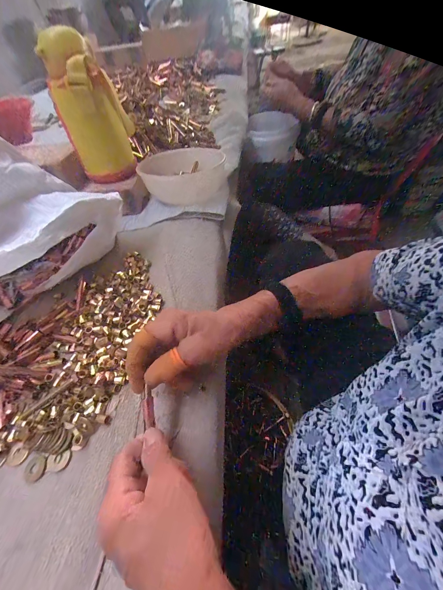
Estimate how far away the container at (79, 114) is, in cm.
39.1
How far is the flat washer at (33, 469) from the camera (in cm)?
23.2
